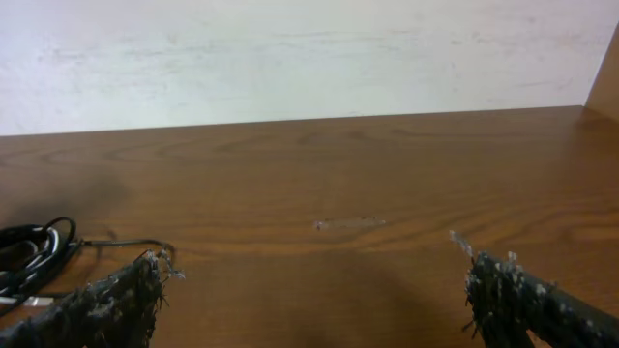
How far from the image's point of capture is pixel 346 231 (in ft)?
1.139

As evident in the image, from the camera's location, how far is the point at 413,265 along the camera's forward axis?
0.302 metres

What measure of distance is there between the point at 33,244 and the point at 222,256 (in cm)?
21.4

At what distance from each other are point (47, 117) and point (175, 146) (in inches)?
11.38

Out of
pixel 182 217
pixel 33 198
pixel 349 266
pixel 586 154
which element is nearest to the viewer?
pixel 349 266

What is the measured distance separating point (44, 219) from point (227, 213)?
23.0cm

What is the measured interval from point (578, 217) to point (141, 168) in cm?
58.0

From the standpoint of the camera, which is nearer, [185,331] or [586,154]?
[185,331]

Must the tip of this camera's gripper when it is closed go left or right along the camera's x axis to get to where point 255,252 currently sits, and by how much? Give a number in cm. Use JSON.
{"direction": "left", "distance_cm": 5.2}

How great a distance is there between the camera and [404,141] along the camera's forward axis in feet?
1.713

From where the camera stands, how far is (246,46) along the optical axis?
54.2 centimetres

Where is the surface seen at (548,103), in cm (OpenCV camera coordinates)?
(47.6, -13.4, 60.9)

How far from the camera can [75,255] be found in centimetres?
33.2

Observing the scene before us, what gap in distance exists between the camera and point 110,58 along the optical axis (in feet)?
1.795

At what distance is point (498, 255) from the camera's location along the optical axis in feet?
1.006

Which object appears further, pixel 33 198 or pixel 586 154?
pixel 586 154

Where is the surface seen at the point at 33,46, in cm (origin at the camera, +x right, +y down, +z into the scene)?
(-47.1, -21.6, 53.6)

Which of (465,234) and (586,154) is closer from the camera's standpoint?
(465,234)

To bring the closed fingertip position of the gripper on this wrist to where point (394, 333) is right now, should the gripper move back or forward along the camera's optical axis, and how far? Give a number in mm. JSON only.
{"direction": "forward", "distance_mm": 152}

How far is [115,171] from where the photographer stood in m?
0.479

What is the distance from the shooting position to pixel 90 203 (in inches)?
16.17

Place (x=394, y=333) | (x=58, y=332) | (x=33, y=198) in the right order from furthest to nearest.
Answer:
(x=33, y=198), (x=394, y=333), (x=58, y=332)

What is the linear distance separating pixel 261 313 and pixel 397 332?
0.112m

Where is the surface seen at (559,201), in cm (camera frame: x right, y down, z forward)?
(30.4, 3.5, 37.3)

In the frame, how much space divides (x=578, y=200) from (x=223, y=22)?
22.24 inches

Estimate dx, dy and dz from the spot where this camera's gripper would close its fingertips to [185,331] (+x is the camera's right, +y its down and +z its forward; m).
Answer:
(-0.099, 0.096, 0.161)

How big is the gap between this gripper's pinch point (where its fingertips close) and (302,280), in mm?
210
